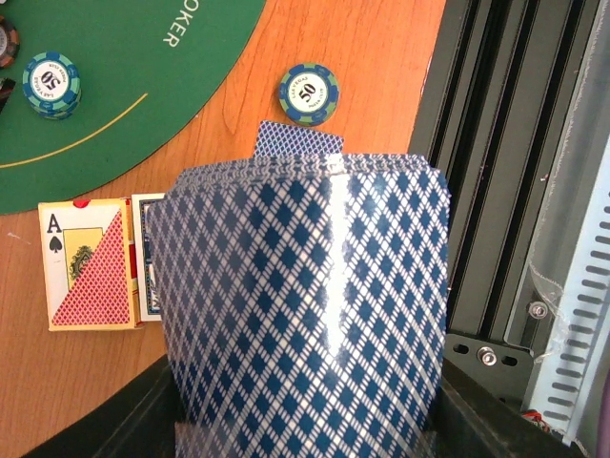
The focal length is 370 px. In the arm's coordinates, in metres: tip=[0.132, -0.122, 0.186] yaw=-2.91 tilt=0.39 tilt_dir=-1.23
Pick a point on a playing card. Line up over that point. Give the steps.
Playing card: pixel (140, 200)
Going straight down, the gripper lands at: (304, 365)
Gap right in the picture ≈ -0.119 m
Gap up in the picture ≈ 0.048 m
Picture right, in the arm's axes = (cos(yaw), sin(yaw)) = (cos(-2.91), sin(-2.91)) = (-0.973, -0.230)
Picture up, in the arm's axes = (-sin(yaw), cos(yaw)) = (0.230, -0.973)
Move = gap right · picture right + gap up · picture up = -0.119 · (-0.973, -0.230) + 0.048 · (0.230, -0.973) = (0.127, -0.019) m
Target = tip + move = (0.132, -0.122) + (0.127, -0.019) = (0.259, -0.141) m
Distance to move = √(0.127² + (-0.019)²) = 0.128 m
Already lined up (within 0.02 m)? 0.128 ≥ 0.02, so no
